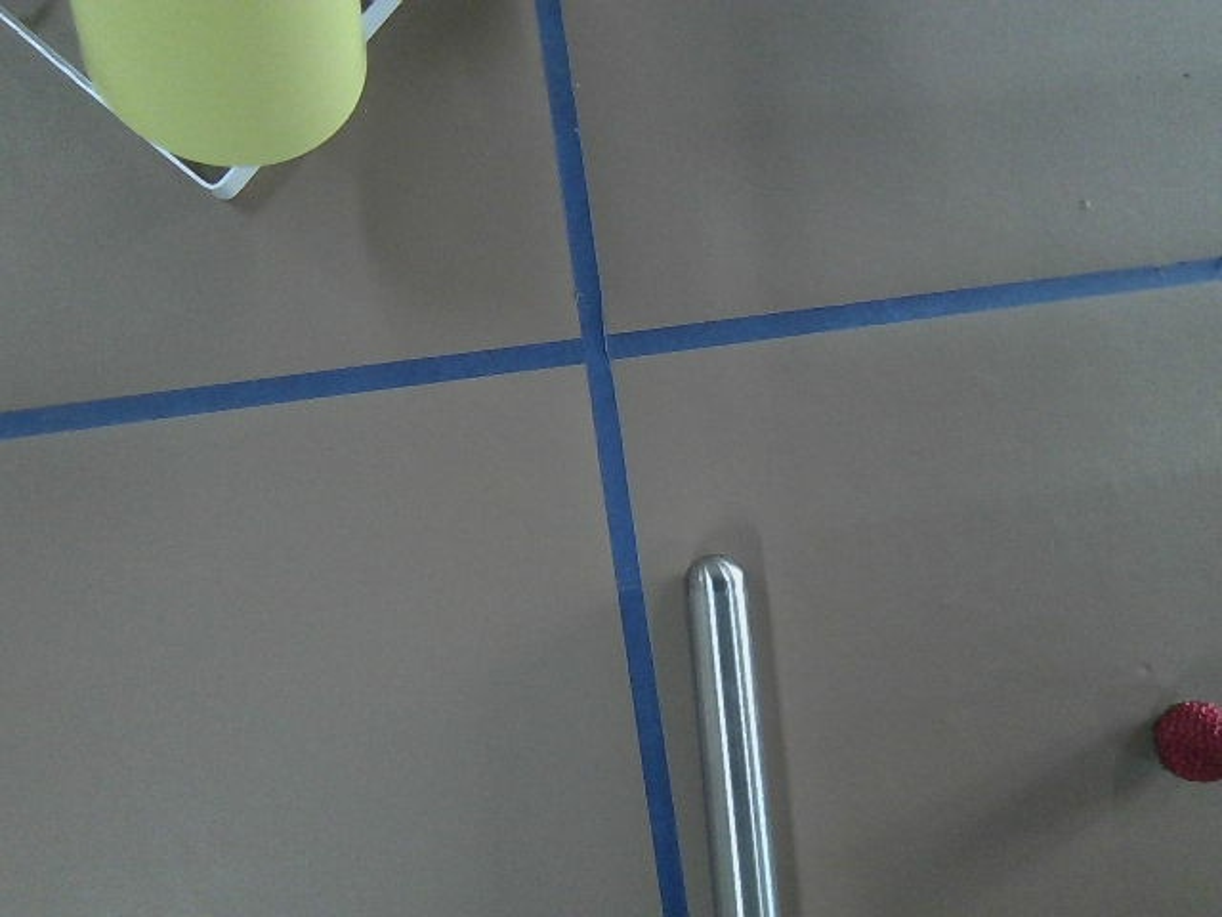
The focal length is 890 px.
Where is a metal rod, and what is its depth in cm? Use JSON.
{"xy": [732, 744], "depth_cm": 33.2}
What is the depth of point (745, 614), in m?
0.332
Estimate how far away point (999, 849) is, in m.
0.354
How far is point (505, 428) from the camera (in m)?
0.334
